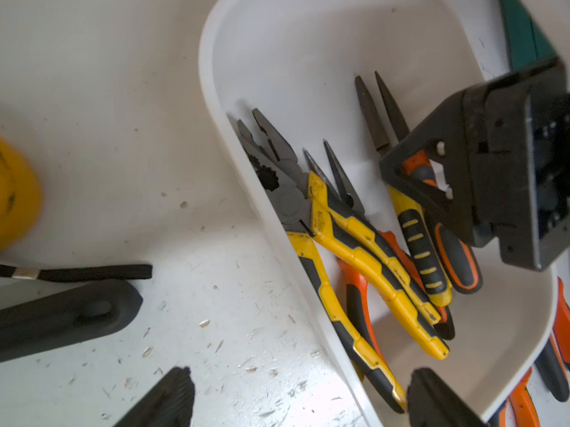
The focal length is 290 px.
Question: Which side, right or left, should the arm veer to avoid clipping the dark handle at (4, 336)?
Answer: right

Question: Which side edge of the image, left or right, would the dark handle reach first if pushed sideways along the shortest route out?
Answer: left

